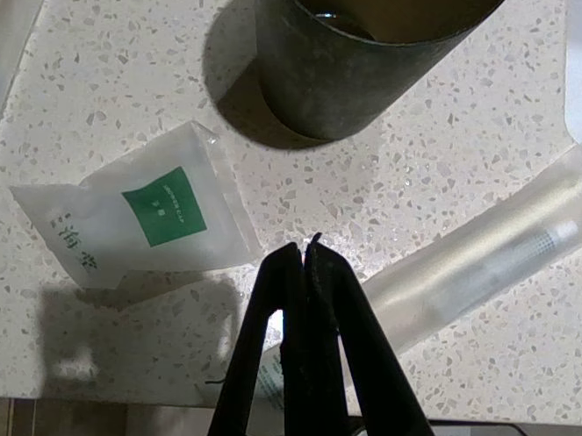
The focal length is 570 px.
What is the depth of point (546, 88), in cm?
26.7
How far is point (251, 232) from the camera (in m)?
0.25
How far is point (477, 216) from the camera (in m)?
0.26
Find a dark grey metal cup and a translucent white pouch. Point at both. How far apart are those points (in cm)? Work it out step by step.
Dark grey metal cup: at (327, 67), depth ≈ 16.9 cm
Translucent white pouch: at (152, 217), depth ≈ 22.3 cm
Gap in the image plane ≈ 7.2 cm
Depth gap = 22.3 - 16.9 = 5.4 cm
Total distance = √(gap in the image plane² + depth gap²) = √(7.2² + 5.4²) = 9.0 cm
